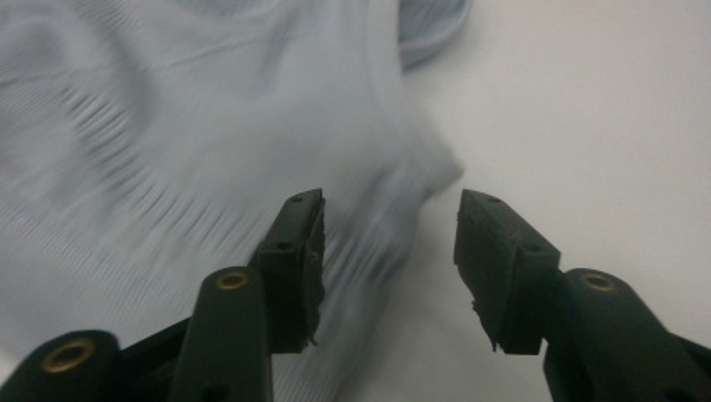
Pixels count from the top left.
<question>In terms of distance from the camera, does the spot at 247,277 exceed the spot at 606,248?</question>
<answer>Nope</answer>
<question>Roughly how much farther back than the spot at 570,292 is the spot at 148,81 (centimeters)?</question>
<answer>12.8</answer>
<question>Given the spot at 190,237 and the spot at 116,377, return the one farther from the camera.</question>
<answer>spot at 190,237</answer>
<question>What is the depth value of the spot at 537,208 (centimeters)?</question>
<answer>17.2</answer>
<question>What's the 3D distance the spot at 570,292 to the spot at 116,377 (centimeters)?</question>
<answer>7.8</answer>
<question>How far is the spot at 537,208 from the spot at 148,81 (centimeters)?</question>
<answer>20.9</answer>
